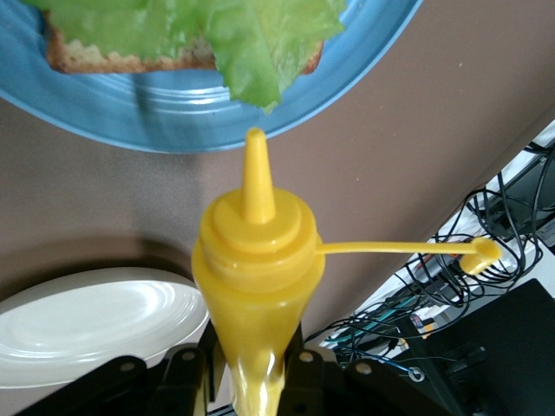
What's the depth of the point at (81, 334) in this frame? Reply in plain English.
Maybe 330 mm.
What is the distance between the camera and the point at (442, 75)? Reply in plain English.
Approximately 253 mm.
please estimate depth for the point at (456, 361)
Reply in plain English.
Roughly 725 mm from the viewpoint.
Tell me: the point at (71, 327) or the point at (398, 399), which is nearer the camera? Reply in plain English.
The point at (398, 399), it seems.
